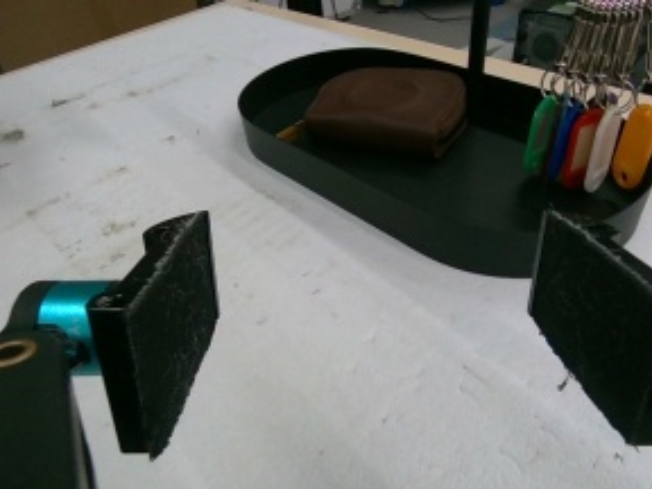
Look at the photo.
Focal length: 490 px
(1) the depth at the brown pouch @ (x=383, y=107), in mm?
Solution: I'd say 335 mm.
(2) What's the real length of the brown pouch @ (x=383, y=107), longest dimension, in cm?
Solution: Roughly 10.9 cm at its longest.
